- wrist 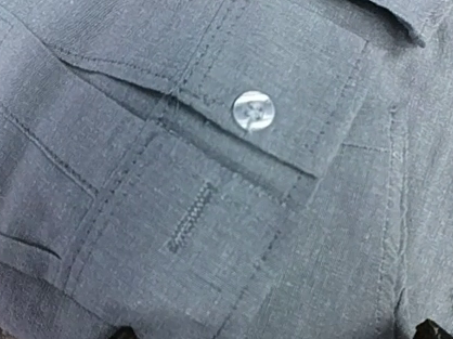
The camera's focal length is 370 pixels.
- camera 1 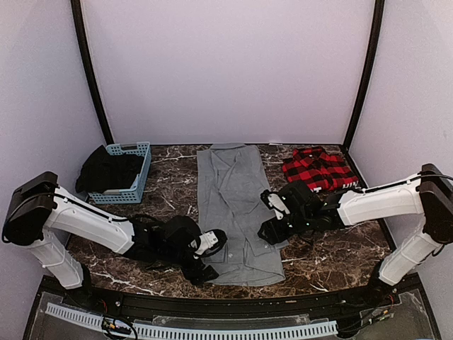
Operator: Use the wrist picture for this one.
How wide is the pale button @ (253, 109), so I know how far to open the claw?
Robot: 12 mm
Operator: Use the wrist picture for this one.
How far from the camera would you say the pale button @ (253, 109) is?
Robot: 105 mm
